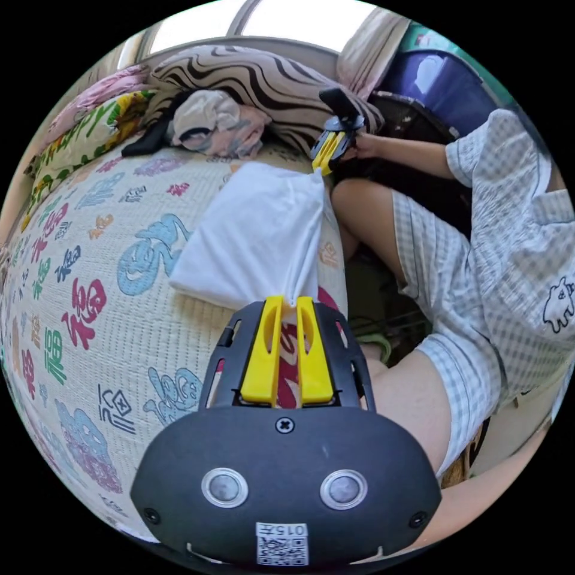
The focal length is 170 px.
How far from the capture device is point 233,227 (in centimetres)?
19.5

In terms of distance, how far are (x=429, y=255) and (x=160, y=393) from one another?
0.500 metres

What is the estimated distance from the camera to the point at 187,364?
0.540ft

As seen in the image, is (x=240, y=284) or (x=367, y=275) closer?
(x=240, y=284)

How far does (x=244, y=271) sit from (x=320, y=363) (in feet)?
0.454

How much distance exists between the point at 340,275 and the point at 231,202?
0.698ft

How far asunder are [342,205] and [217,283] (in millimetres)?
366

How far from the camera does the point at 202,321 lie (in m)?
0.187

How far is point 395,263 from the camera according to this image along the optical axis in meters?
0.338

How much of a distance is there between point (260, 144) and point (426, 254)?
1.617 ft

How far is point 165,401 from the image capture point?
0.457 feet

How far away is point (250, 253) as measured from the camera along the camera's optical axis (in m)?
0.188

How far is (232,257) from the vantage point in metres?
0.184

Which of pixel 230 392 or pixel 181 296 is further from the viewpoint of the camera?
pixel 181 296

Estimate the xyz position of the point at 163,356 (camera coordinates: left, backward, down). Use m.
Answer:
(0.148, -0.158, 0.073)

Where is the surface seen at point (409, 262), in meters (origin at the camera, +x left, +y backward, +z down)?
(-0.263, -0.308, -0.068)

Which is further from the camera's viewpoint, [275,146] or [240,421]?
[275,146]

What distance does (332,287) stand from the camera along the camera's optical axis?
0.265 meters

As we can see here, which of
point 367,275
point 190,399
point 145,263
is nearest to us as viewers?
point 190,399

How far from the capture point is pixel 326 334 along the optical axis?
0.289 ft

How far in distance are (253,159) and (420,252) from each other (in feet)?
1.513

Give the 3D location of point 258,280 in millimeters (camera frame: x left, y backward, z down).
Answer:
(33, -180, -15)

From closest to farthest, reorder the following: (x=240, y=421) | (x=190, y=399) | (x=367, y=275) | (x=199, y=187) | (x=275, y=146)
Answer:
(x=240, y=421)
(x=190, y=399)
(x=199, y=187)
(x=275, y=146)
(x=367, y=275)
